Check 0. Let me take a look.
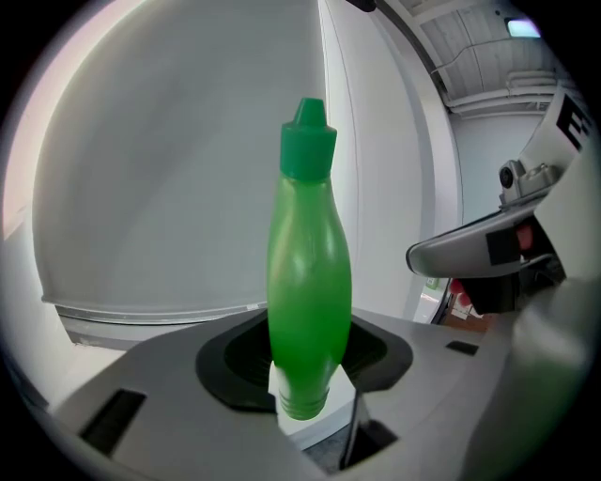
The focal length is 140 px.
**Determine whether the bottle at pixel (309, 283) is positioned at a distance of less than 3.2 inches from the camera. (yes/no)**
yes

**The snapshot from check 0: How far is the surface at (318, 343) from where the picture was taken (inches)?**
about 2.4 inches

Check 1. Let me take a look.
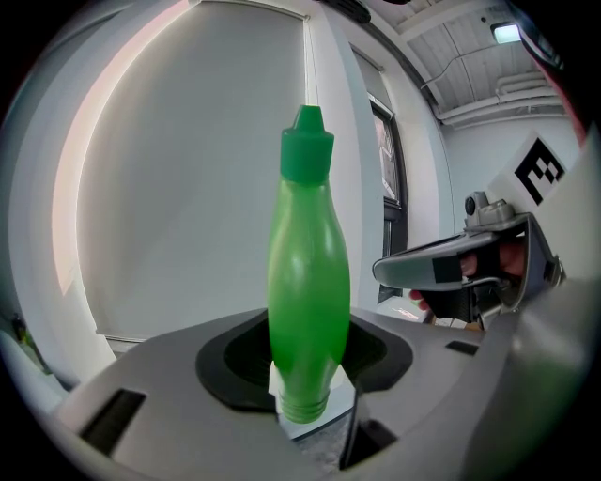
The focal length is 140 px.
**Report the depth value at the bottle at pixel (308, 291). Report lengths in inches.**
about 2.3 inches

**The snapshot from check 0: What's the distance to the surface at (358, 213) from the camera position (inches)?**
about 10.1 inches

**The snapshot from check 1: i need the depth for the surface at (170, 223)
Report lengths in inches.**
about 10.5 inches

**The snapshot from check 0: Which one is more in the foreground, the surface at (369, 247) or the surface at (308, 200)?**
the surface at (308, 200)

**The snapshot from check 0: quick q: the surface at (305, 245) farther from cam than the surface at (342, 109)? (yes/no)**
no

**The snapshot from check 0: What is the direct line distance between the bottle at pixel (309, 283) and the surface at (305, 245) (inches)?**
about 0.7 inches

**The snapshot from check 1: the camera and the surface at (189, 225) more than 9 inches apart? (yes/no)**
yes

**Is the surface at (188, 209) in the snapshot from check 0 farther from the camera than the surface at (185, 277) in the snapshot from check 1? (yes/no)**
no

